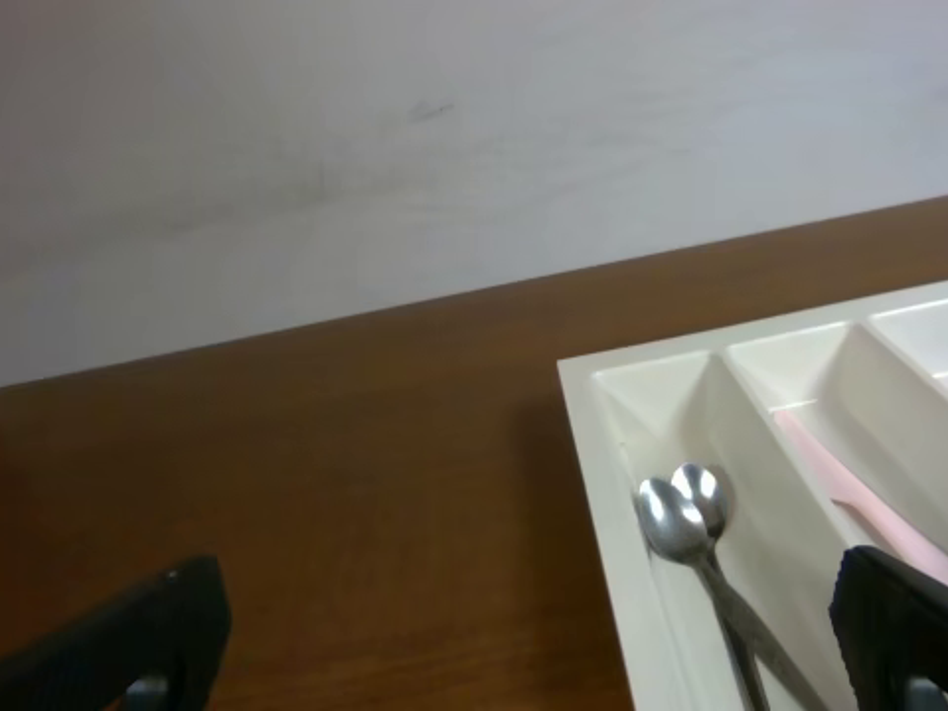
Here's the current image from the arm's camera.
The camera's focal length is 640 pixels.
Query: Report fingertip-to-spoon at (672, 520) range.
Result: About 22.6 centimetres.
